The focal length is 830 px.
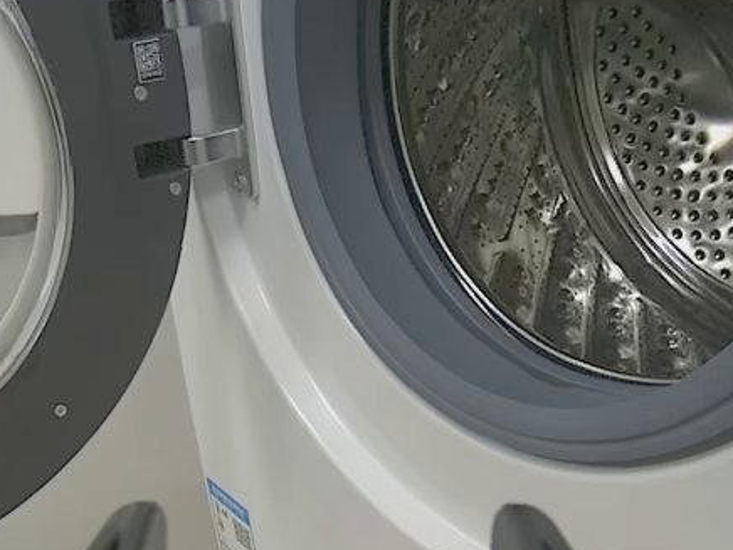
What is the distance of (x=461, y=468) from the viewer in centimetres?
47.2

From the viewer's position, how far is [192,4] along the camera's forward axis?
513 millimetres

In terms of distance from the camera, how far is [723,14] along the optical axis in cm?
71.4

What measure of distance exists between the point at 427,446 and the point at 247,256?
0.190 meters

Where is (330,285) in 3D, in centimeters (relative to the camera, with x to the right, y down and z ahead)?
(-2.4, 0.7, 52.6)

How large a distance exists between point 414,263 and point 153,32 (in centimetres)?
20.7

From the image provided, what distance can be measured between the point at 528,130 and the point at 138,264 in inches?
16.17

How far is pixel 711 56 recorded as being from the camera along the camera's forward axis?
2.388ft

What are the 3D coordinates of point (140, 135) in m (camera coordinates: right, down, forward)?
(-0.137, -0.082, 0.515)

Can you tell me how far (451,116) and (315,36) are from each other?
256 millimetres

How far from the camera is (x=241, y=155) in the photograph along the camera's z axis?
1.815 feet

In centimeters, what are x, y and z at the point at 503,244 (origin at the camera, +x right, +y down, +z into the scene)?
(11.4, -2.3, 73.1)

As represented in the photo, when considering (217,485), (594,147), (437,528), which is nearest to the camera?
(437,528)

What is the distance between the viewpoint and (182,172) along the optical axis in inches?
21.04

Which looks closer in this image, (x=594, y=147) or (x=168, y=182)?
(x=168, y=182)

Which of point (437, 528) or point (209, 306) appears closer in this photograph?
point (437, 528)

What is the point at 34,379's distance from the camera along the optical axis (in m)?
0.517

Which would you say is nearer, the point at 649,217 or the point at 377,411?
the point at 377,411

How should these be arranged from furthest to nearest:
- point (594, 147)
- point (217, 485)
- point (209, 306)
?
point (594, 147), point (217, 485), point (209, 306)

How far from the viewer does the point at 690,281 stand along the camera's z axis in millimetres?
764

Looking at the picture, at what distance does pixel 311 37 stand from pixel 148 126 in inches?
4.32

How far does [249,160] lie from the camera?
0.550 metres

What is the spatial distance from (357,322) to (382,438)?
7.5 centimetres
